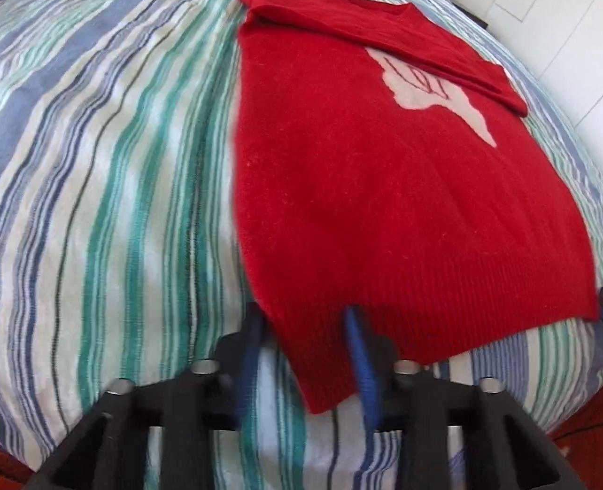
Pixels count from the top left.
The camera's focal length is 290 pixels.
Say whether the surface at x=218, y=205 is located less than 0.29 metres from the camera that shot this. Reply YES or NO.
YES
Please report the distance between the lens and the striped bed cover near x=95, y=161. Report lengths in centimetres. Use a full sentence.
From the lens, the striped bed cover near x=95, y=161 is about 12.8 centimetres away.
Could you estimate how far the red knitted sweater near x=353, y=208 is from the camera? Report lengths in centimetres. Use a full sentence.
Along the camera's viewing axis, the red knitted sweater near x=353, y=208 is 14.8 centimetres out.
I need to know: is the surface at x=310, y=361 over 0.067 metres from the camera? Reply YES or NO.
YES
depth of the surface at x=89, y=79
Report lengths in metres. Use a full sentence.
The surface at x=89, y=79 is at a depth of 0.154 metres.
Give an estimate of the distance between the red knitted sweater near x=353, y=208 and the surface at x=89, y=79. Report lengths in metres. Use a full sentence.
The straight-line distance between the red knitted sweater near x=353, y=208 and the surface at x=89, y=79 is 0.220 metres.
